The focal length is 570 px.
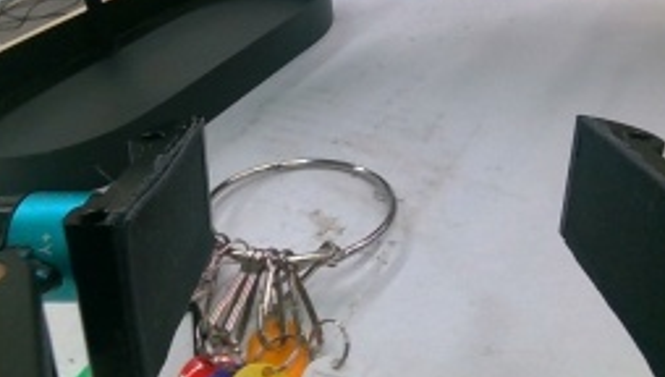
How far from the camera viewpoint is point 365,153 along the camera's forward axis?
300mm

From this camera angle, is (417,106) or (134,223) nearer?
(134,223)

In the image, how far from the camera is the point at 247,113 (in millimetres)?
339

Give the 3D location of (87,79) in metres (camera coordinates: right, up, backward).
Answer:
(-0.172, 0.077, -0.395)

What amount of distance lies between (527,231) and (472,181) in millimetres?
39

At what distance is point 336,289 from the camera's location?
23.3cm

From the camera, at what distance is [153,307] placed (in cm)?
8.2

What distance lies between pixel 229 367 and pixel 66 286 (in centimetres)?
12.7

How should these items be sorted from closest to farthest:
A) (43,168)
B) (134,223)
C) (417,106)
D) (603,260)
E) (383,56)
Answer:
(134,223)
(603,260)
(43,168)
(417,106)
(383,56)

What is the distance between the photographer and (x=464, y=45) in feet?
1.24

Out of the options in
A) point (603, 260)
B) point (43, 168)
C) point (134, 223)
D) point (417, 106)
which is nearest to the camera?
point (134, 223)

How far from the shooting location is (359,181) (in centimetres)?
28.2

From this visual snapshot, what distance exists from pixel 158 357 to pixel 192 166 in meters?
0.03

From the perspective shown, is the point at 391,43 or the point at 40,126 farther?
the point at 391,43

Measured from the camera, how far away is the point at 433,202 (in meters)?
0.27

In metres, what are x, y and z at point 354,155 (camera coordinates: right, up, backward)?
(0.012, 0.018, -0.298)

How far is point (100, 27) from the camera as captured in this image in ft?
1.35

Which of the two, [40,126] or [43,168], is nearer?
[43,168]

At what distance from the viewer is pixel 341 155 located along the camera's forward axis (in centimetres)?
29.9

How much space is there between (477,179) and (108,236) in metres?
0.23

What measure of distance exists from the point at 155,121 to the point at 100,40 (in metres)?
0.16

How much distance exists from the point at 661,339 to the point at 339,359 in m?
0.14

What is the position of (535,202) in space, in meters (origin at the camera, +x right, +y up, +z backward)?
(0.093, -0.006, -0.260)
